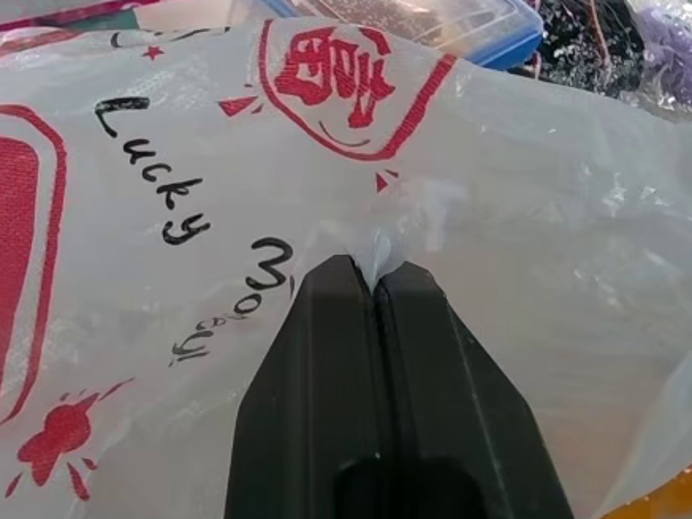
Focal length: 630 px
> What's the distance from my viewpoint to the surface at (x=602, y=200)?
11.5 centimeters
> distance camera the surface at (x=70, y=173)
12.3 centimeters
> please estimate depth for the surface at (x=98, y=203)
12.1 centimeters
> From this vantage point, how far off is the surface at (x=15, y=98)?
13.1 centimeters
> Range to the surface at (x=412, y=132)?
12.7 centimeters
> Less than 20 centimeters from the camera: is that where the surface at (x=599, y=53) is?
No
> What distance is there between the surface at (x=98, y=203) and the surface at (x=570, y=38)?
46.6 centimeters
